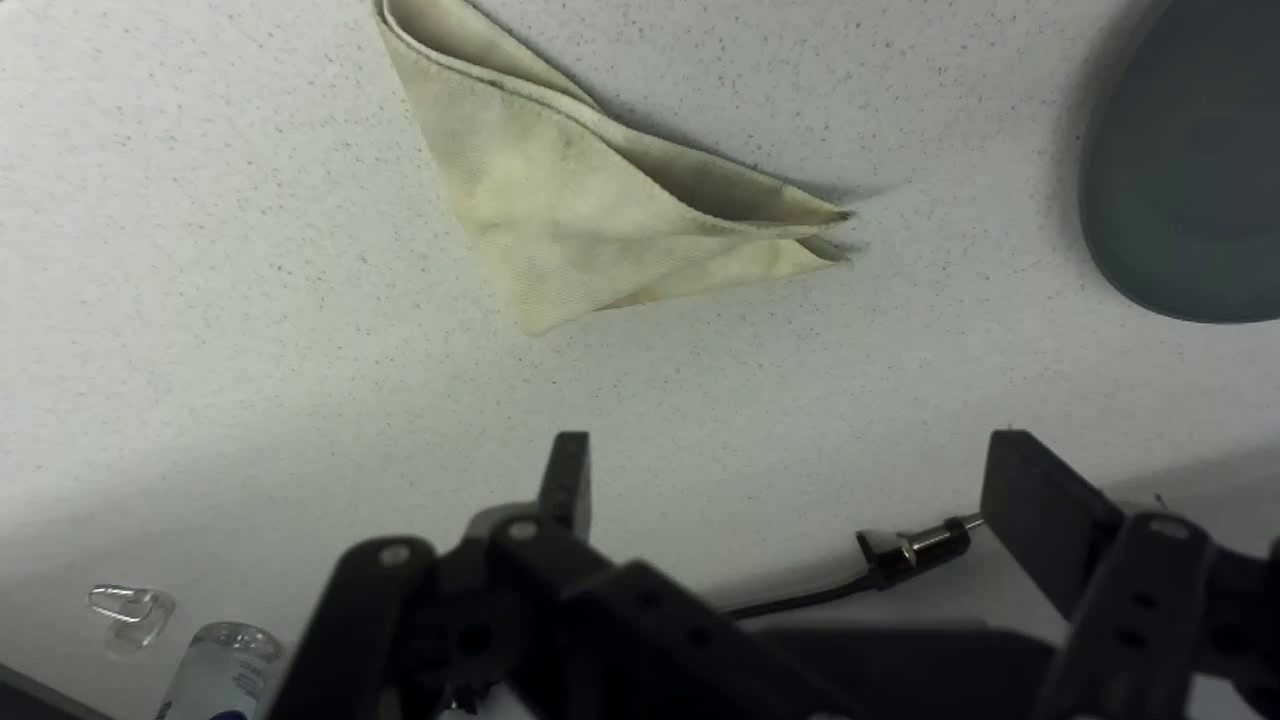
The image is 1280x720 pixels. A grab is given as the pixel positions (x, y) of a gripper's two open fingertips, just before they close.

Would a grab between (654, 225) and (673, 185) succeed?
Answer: No

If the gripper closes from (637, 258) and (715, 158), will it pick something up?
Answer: Yes

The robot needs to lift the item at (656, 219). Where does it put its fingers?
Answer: [[618, 110], [664, 248]]

